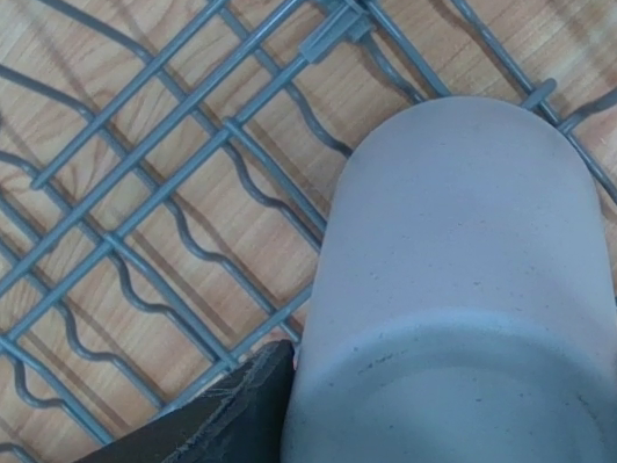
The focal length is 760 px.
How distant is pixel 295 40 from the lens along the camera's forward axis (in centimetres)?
25.3

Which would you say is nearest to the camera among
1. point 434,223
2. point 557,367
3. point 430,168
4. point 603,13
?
point 557,367

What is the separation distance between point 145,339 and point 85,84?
0.090 meters

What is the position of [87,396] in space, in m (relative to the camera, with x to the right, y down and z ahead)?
(-0.080, 0.062, 0.300)

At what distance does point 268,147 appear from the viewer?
0.860 ft

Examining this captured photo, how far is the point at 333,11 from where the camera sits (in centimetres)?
24.4

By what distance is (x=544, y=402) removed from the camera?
0.375ft

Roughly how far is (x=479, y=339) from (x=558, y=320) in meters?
0.014

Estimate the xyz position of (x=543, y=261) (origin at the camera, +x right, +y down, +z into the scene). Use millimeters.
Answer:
(42, 5, 130)

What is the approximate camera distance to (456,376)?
116 millimetres

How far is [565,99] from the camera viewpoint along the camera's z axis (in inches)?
9.30

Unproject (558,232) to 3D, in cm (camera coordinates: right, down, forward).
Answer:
(4.9, 0.0, 14.1)

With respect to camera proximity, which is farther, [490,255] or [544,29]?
[544,29]

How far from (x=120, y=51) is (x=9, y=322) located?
0.355 ft

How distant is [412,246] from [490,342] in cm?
2.7

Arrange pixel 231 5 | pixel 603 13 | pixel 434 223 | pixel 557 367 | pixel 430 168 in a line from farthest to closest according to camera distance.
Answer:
pixel 231 5, pixel 603 13, pixel 430 168, pixel 434 223, pixel 557 367

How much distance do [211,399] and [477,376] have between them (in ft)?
0.132

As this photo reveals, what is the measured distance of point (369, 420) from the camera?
12.1 cm

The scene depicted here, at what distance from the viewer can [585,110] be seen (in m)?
0.232

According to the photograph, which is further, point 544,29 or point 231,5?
point 231,5

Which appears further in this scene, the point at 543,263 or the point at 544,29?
the point at 544,29

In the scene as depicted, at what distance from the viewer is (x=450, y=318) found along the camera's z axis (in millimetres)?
115

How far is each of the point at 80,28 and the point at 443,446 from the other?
203 millimetres
